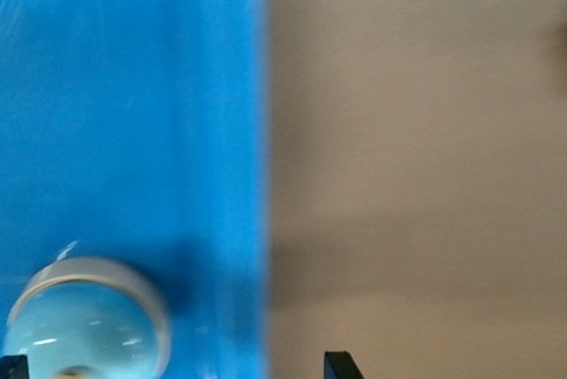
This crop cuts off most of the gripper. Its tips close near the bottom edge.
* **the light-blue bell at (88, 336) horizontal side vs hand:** left
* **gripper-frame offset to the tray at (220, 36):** right 14 millimeters, up 101 millimeters, back 16 millimeters
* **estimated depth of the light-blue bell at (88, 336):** 172 millimeters
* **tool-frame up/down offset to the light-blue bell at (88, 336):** up 5 millimeters
